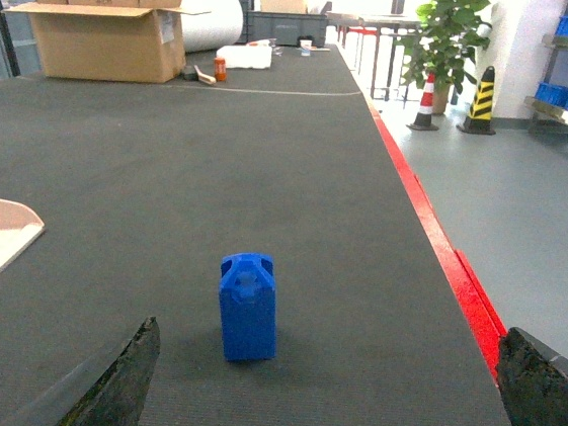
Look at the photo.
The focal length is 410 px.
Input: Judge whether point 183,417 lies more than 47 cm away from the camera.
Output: no
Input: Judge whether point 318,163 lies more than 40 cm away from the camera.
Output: yes
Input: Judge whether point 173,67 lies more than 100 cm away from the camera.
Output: yes
